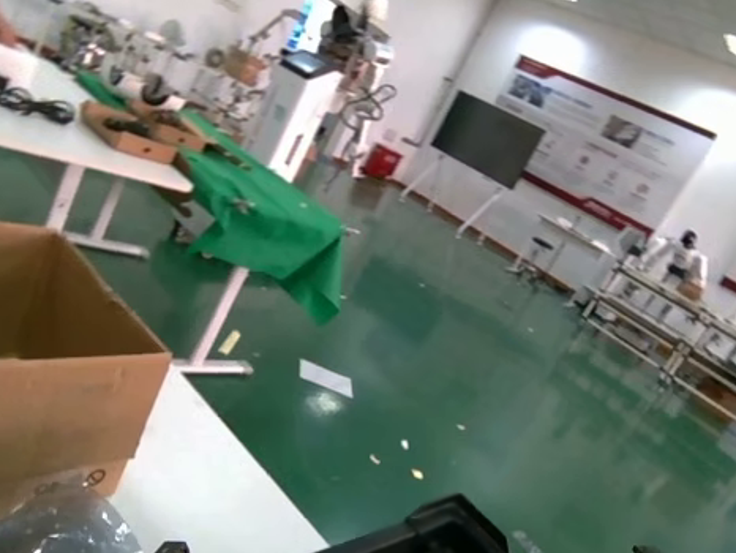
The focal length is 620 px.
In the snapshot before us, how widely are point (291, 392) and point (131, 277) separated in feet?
3.004

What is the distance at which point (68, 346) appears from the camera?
63.8 centimetres

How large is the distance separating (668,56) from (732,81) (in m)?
0.732

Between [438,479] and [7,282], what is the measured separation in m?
2.041

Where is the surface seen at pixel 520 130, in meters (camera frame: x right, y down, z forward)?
(1.707, -1.635, 6.962)

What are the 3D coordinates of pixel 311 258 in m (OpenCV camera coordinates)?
(-0.196, -0.063, 2.181)

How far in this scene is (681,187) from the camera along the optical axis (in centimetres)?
648.6

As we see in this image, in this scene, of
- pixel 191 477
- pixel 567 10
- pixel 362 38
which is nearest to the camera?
pixel 191 477

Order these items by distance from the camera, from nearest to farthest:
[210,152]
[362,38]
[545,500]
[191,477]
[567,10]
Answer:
[191,477] → [210,152] → [545,500] → [362,38] → [567,10]

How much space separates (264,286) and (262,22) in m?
5.009

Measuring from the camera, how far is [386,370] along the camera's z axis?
315.3 centimetres

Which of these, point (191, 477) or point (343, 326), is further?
point (343, 326)

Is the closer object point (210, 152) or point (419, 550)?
point (419, 550)

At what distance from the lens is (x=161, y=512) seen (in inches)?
23.11

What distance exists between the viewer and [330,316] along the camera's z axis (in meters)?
2.228

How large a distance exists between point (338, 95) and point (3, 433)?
3206 mm

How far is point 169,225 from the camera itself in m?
3.641

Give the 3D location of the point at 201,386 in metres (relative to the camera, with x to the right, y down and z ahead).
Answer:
(-0.597, 0.394, 2.211)

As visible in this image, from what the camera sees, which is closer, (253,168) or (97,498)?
(97,498)

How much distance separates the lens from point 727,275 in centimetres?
635.6

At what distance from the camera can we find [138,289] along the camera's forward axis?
266.5 cm

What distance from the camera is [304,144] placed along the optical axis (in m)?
3.458

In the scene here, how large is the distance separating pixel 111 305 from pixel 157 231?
3.016 metres
